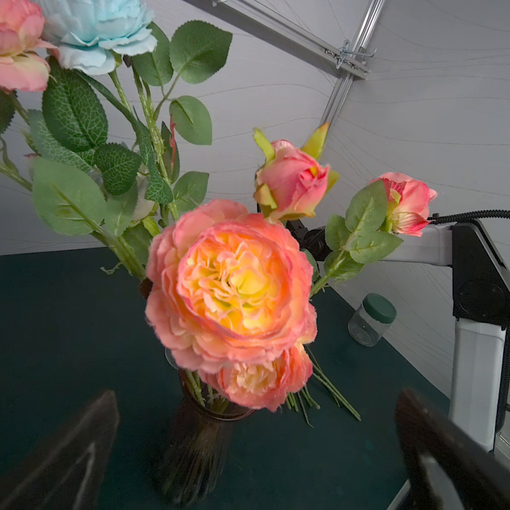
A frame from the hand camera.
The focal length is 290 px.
Based on the photo, is the coral bloom @ [229, 309] narrow enough to grip with fingers that open to 0.14 metres? -> yes
Relative position in the image: is the green-lidded jar @ [374, 315] right or left of the vase @ [189, 463]? -> right
The green-lidded jar @ [374, 315] stays put; if you carried the coral bloom @ [229, 309] there, would you move it right or left across the image? -> right
quick depth q: does the coral bloom @ [229, 309] need to go farther from the cam or closer to the cam to get to the green-lidded jar @ [374, 315]? -> farther
Which direction on screen, down or up, brings the green-lidded jar @ [374, 315] to the vase @ [189, 463]? -> down
